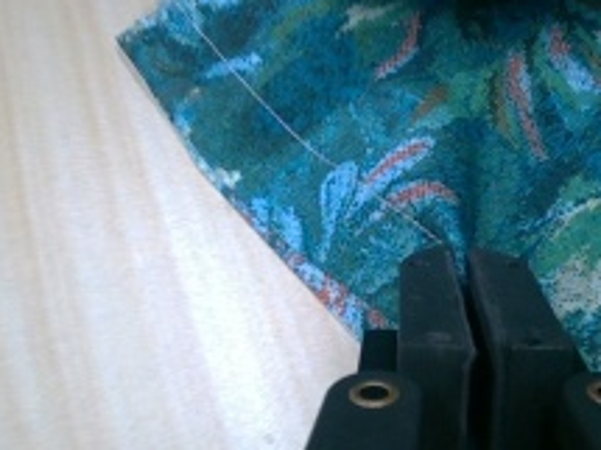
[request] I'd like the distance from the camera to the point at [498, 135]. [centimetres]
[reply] 11.1 centimetres.
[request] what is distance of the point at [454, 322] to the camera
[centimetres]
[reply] Around 7.8 centimetres.
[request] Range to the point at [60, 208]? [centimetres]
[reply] Roughly 14.7 centimetres from the viewpoint.
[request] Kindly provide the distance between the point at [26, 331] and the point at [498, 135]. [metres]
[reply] It comes to 0.102 metres.
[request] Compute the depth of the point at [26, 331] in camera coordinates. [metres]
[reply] About 0.133 metres.
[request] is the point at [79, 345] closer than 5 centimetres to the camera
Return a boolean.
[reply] false
